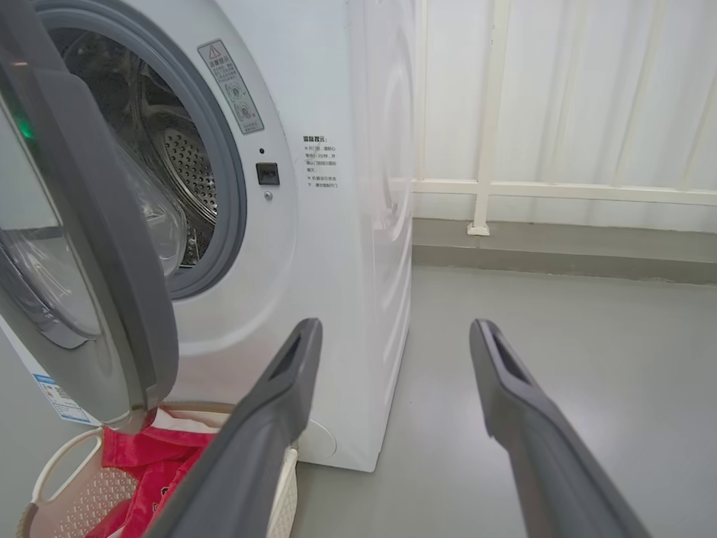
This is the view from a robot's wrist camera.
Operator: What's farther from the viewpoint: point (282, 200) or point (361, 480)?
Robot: point (361, 480)
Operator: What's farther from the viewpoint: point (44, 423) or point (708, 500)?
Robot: point (44, 423)
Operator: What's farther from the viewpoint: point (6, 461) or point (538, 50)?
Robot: point (538, 50)
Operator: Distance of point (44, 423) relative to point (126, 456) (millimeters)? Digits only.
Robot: 364
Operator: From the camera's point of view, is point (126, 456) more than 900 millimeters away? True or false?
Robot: false
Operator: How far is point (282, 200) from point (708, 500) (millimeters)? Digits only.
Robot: 693
